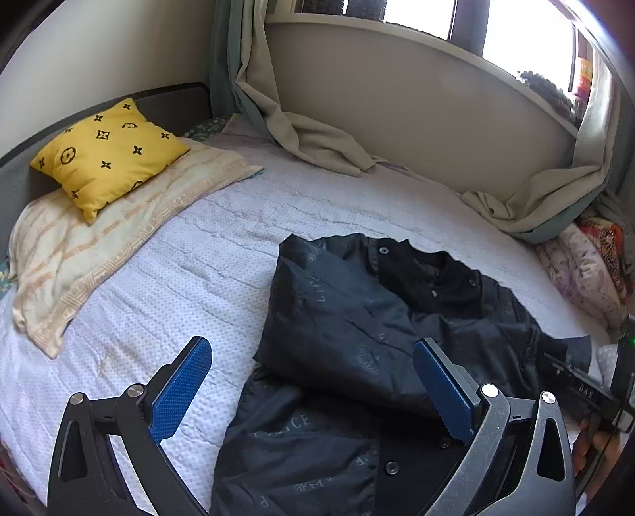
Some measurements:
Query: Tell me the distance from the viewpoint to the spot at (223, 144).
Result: 71.8 centimeters.
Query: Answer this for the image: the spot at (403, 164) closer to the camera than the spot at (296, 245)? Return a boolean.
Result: False
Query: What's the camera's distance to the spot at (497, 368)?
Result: 22.4 centimeters.
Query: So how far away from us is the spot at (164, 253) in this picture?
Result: 36.2 centimeters.
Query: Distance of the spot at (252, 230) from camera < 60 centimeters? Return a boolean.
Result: True
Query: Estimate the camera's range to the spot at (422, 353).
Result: 10.4 centimeters.
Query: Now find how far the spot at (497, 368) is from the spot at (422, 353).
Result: 23.7 centimeters.
